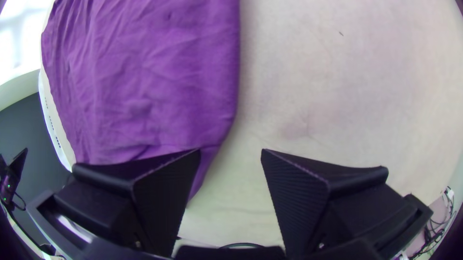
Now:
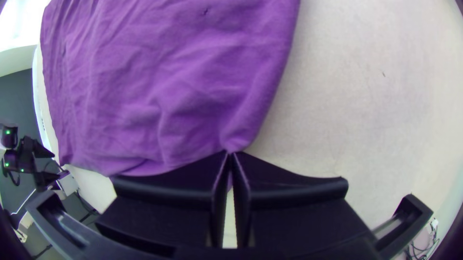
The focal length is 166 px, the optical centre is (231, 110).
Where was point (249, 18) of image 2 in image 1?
[202, 13]
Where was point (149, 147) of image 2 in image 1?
[148, 134]
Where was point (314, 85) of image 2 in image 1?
[267, 56]
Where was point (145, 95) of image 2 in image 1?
[138, 90]
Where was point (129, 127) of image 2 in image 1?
[130, 120]
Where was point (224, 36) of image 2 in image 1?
[185, 32]
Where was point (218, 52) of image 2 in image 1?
[183, 46]
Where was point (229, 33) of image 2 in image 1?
[189, 29]
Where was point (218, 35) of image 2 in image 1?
[182, 32]
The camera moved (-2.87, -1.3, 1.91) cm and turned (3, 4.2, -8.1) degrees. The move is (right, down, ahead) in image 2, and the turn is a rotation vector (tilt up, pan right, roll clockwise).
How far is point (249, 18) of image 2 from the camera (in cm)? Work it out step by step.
Match in image 1: (202, 13)
Lens distortion: too large to triangulate
Depth ~ 8.3 cm
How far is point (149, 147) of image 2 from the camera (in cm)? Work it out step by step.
Match in image 1: (148, 134)
Lens distortion: too large to triangulate
Depth ~ 11.6 cm
